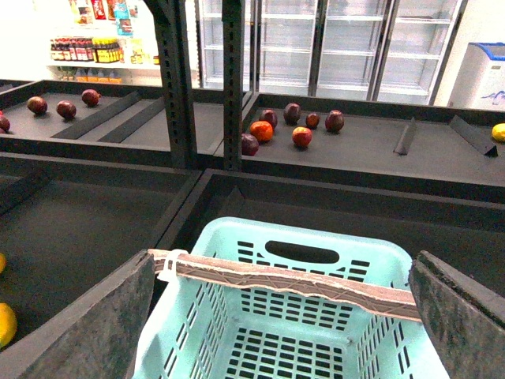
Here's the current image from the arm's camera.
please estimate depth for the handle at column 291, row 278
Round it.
23 cm.
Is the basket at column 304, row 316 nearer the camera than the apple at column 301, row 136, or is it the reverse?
The basket.
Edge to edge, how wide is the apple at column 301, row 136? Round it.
7 cm.
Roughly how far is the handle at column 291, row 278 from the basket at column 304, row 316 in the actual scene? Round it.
32 cm.
